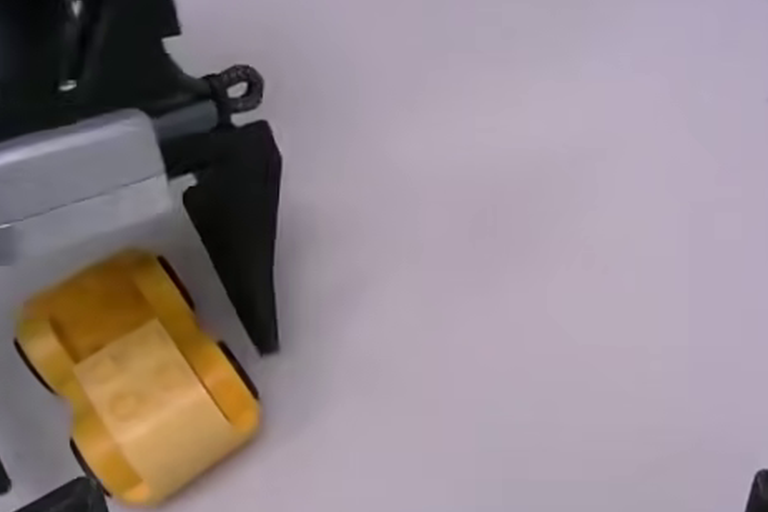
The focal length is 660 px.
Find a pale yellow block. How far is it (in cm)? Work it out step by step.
Location: (165, 408)
Opposite edges: (116, 342), (199, 472)
Size in pixels = sqrt((199 - 116)^2 + (472 - 342)^2) = 154 px
True size: about 5.2 cm
Depth = focal length * true size / size in pixels = 660 * 5.2 / 154 = 22.3 cm
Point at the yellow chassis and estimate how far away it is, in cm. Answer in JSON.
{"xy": [82, 315], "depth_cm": 23.7}
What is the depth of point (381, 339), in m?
0.268
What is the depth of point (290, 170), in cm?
30.9
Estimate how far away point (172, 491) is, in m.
0.219
